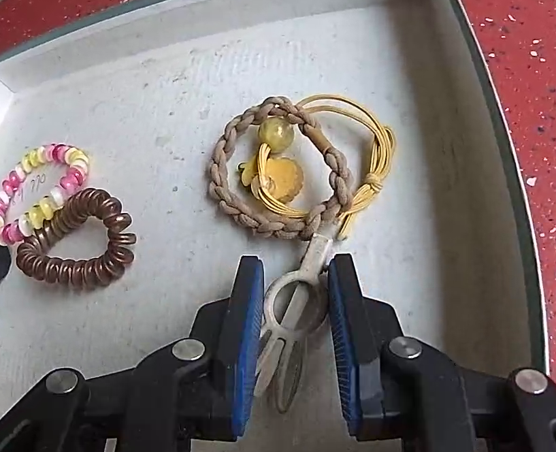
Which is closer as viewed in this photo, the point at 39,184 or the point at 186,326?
the point at 186,326

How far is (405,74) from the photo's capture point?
158mm

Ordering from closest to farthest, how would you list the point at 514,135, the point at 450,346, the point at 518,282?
the point at 518,282, the point at 450,346, the point at 514,135

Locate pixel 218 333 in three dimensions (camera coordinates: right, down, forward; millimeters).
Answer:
(-13, 23, 88)

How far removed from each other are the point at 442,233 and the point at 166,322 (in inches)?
3.89

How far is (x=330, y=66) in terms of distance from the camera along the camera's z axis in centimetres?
17.1

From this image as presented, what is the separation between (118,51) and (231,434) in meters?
0.22

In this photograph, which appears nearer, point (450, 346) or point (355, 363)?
point (355, 363)

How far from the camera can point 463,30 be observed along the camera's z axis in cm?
12.2

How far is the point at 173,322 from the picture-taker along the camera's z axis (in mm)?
143

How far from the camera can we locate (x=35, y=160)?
0.20 meters

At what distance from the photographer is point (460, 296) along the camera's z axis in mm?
119

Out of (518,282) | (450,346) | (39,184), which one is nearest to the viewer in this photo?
(518,282)

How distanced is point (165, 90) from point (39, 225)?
90 millimetres

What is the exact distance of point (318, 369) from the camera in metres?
0.12

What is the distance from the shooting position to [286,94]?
170 millimetres

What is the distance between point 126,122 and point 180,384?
6.09 inches

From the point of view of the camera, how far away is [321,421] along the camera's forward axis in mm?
117

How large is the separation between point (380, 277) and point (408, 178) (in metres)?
0.04

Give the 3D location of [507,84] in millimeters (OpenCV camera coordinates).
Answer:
(94, -55, 145)

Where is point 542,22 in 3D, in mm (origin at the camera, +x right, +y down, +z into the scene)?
(125, -91, 151)

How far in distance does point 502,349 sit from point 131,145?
0.17m

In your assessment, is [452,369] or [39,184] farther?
[39,184]
